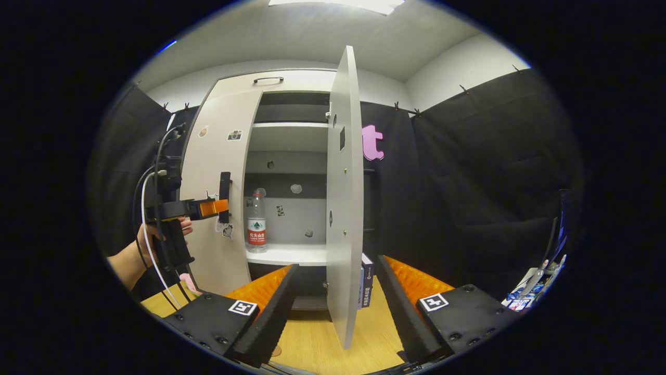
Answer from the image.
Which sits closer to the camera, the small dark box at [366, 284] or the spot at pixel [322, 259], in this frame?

spot at pixel [322, 259]

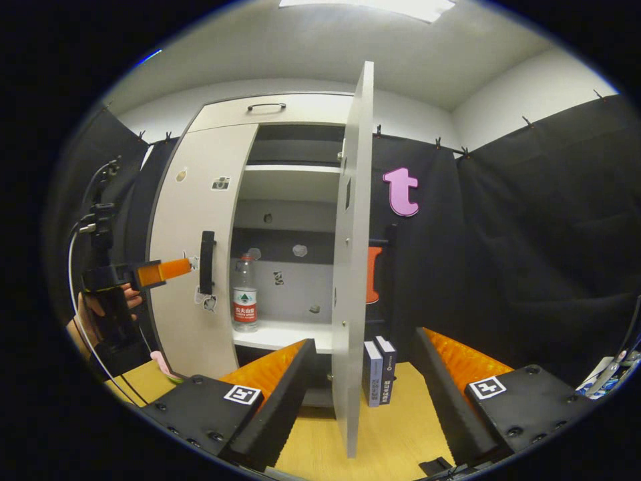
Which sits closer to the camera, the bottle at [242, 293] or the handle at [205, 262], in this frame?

handle

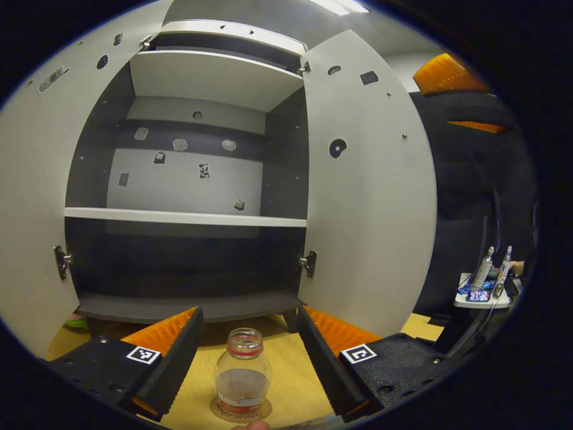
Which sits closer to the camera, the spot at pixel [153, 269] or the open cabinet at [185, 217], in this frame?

open cabinet at [185, 217]

